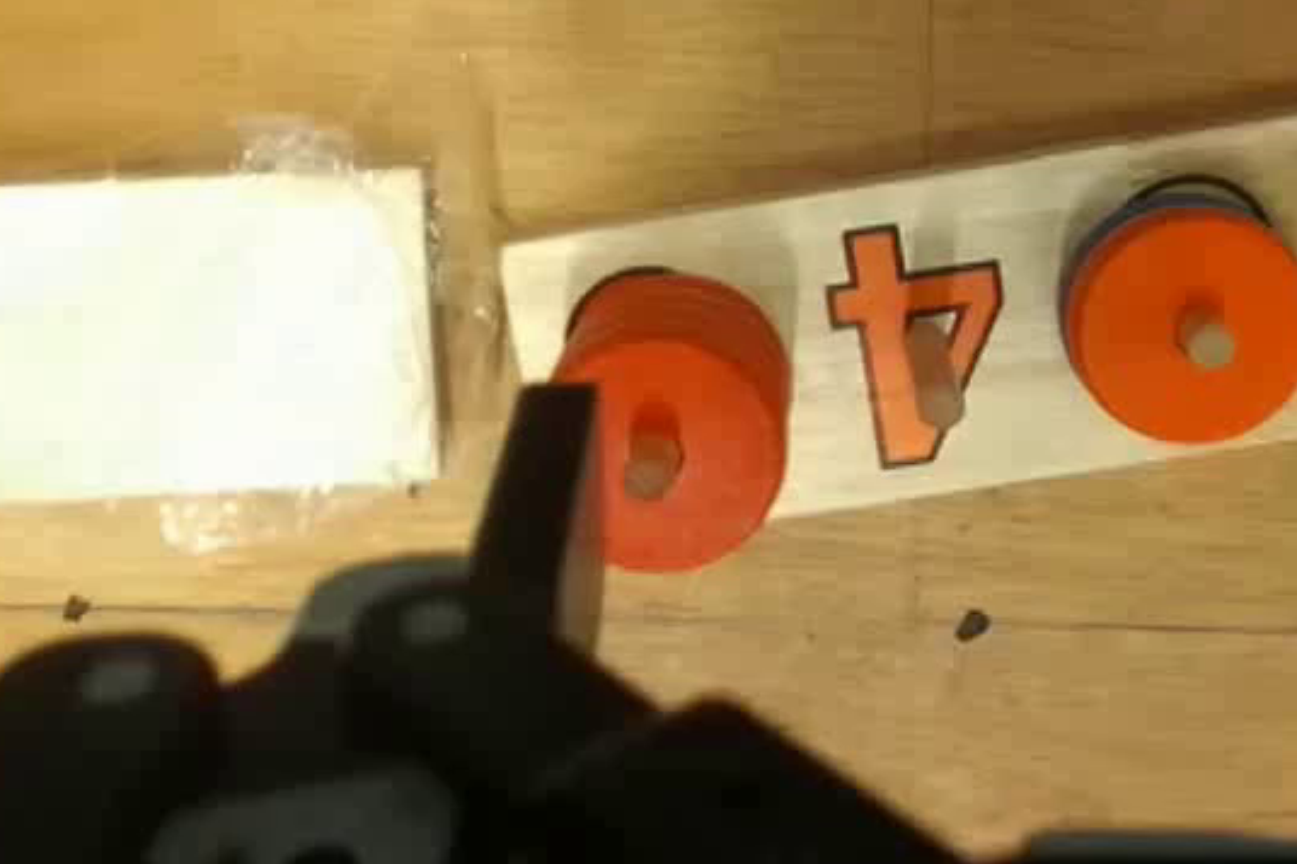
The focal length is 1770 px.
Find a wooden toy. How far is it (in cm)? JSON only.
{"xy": [1203, 308], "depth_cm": 26.3}
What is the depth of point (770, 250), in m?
0.28
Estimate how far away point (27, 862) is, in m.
0.09
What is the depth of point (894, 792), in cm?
31.4
